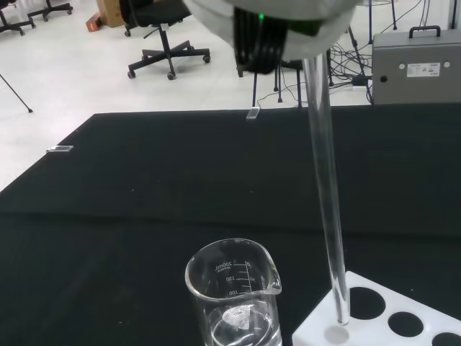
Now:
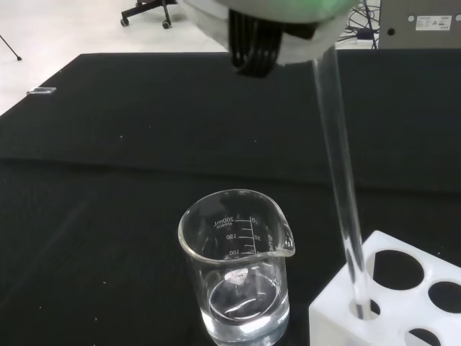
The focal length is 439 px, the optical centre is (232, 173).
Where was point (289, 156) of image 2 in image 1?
[282, 205]
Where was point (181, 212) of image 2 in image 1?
[187, 259]
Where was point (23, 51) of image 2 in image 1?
[34, 104]
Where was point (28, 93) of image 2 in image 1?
[47, 151]
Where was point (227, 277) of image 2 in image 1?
[227, 314]
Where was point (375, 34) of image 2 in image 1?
[369, 81]
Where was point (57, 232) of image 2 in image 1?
[79, 278]
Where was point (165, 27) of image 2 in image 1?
[170, 78]
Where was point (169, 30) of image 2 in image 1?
[174, 81]
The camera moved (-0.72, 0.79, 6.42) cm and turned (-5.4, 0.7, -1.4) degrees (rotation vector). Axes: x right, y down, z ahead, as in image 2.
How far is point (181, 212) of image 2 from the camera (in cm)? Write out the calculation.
Same point in image 1: (187, 259)
Lens distortion: small
With the camera's turn undone = (187, 259) rotated by (5.4, -0.7, 1.4) degrees = (181, 216)
Parallax in y = 216 − 212 = 4 px, too small to triangulate
Depth ≈ 43.7 cm
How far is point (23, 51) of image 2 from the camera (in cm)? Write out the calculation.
Same point in image 1: (34, 104)
Lens distortion: small
With the camera's turn undone = (34, 104) rotated by (5.4, -0.7, 1.4) degrees = (26, 55)
Parallax in y = 55 − 51 = 4 px, too small to triangulate
Depth ≈ 302.4 cm
